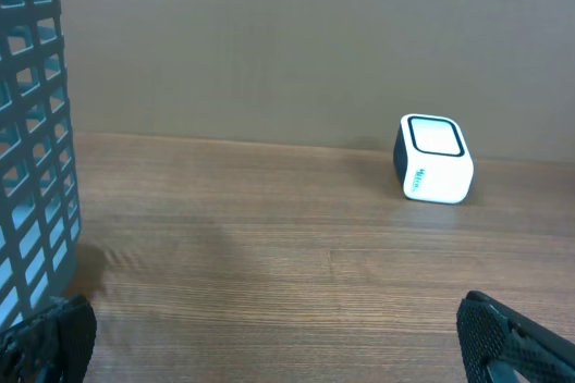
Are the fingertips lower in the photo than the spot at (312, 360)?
no
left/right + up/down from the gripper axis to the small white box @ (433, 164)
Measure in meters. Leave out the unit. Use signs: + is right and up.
[0.208, -0.109]
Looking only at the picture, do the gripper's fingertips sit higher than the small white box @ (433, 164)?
no
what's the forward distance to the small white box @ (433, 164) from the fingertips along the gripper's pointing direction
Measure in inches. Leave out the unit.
14.6
